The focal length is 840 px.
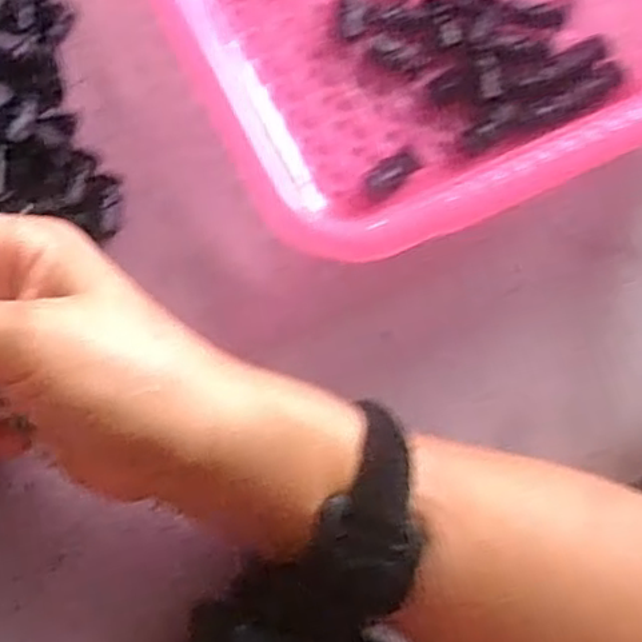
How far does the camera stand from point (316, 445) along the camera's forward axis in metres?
0.270

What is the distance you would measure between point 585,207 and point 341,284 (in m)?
0.107

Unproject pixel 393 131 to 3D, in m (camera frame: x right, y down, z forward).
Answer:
(0.033, -0.088, 0.381)

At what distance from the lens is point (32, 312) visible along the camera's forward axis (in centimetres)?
24.2

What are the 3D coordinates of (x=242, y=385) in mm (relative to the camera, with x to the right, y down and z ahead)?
(-25, 19, 267)

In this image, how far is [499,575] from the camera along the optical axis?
29.0 cm

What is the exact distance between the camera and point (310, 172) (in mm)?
371

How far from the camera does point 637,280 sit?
0.369 metres

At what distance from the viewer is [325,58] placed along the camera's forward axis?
0.384 metres

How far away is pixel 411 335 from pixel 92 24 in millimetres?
209

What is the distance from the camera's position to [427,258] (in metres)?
0.367

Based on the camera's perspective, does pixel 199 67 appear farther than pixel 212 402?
Yes

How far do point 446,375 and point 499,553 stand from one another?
3.52 inches

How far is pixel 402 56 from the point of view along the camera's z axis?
0.382 metres

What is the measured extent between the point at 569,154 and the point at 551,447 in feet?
0.400

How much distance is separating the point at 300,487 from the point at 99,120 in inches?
7.82

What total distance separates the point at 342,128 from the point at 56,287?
17.1 centimetres

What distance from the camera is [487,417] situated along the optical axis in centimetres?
36.1

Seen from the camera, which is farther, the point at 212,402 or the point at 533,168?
the point at 533,168

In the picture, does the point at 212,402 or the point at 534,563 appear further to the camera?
the point at 534,563

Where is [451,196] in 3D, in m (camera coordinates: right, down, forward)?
(0.045, -0.044, 0.296)
